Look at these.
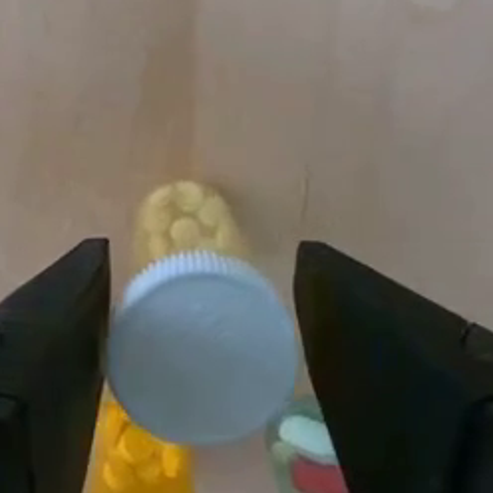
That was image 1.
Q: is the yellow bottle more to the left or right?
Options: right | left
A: left
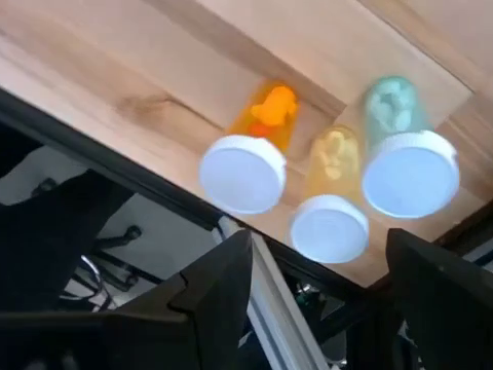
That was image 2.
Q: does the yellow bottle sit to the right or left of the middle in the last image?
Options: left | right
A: right
